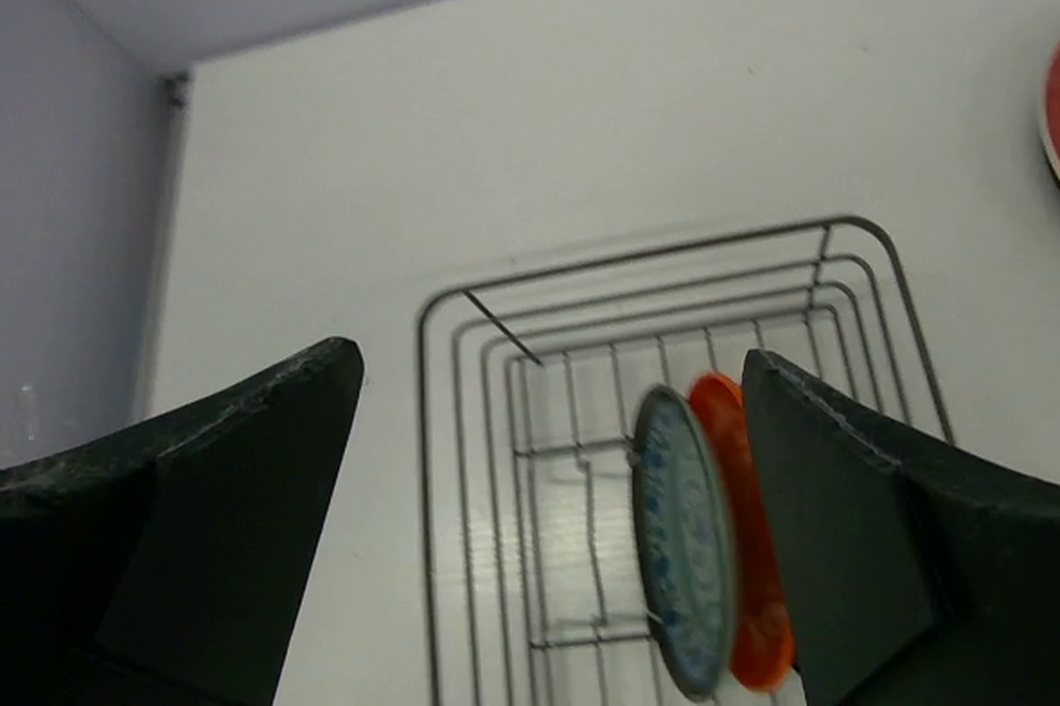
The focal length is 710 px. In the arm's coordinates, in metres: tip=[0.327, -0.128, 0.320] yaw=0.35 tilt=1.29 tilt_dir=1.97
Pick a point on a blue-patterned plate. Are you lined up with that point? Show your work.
Blue-patterned plate: at (685, 536)
Spot straight below the gripper: (654, 502)
Gap right in the image ≈ 0.018 m
Gap up in the image ≈ -0.020 m
Image right, in the arm's axes = (cos(yaw), sin(yaw)) = (cos(0.35), sin(0.35)) = (0.939, 0.343)
Image up, in the arm's axes = (-sin(yaw), cos(yaw)) = (-0.343, 0.939)
Move = gap right × image right + gap up × image up = 0.018 × (0.939, 0.343) + (-0.020) × (-0.343, 0.939) = (0.024, -0.013) m
Goal = tip + move = (0.327, -0.128) + (0.024, -0.013) = (0.351, -0.141) m
Length of the move = √(0.024² + (-0.013)²) = 0.027 m
Lined up (within 0.02 m)? 0.027 ≥ 0.02, so no
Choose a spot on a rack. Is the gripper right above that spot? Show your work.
Rack: at (536, 363)
Spot straight below the gripper: (654, 502)
Gap right in the image ≈ -0.076 m
Gap up in the image ≈ 0.092 m
Image right, in the arm's axes = (cos(yaw), sin(yaw)) = (cos(0.35), sin(0.35)) = (0.939, 0.343)
Image up, in the arm's axes = (-sin(yaw), cos(yaw)) = (-0.343, 0.939)
Move = gap right × image right + gap up × image up = -0.076 × (0.939, 0.343) + 0.092 × (-0.343, 0.939) = (-0.103, 0.060) m
Goal = tip + move = (0.327, -0.128) + (-0.103, 0.060) = (0.224, -0.068) m
Length of the move = √((-0.103)² + 0.060²) = 0.119 m
Lined up (within 0.02 m)? 0.119 ≥ 0.02, so no
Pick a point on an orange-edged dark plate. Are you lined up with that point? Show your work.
Orange-edged dark plate: at (764, 642)
Spot straight below the gripper: (654, 502)
Gap right in the image ≈ 0.051 m
Gap up in the image ≈ -0.067 m
Image right, in the arm's axes = (cos(yaw), sin(yaw)) = (cos(0.35), sin(0.35)) = (0.939, 0.343)
Image up, in the arm's axes = (-sin(yaw), cos(yaw)) = (-0.343, 0.939)
Move = gap right × image right + gap up × image up = 0.051 × (0.939, 0.343) + (-0.067) × (-0.343, 0.939) = (0.071, -0.045) m
Goal = tip + move = (0.327, -0.128) + (0.071, -0.045) = (0.398, -0.173) m
Length of the move = √(0.071² + (-0.045)²) = 0.084 m
Lined up (within 0.02 m)? 0.084 ≥ 0.02, so no
